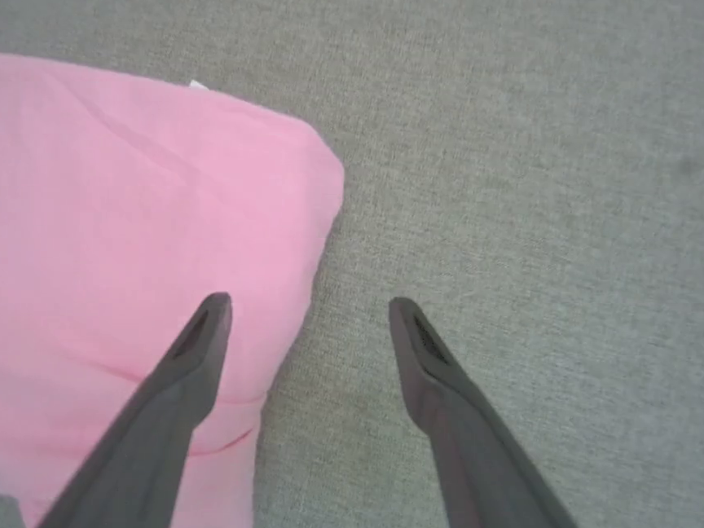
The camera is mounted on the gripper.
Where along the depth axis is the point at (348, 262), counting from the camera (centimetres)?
About 15.8 cm
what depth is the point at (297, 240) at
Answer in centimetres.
About 15.4 cm
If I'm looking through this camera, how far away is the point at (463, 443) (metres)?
About 0.073 m
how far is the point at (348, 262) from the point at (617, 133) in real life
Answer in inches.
About 4.6 in
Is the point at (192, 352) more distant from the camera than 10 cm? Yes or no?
No
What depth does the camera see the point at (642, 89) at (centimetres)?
About 17.7 cm
